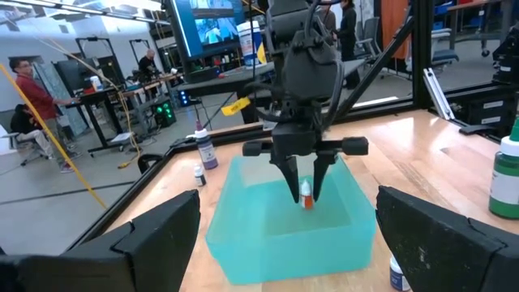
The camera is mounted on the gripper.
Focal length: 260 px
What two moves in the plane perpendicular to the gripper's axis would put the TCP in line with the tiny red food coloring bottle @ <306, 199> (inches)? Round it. Right by 2 in, down by 6 in
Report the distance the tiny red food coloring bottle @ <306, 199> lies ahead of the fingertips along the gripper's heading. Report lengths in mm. 262 mm
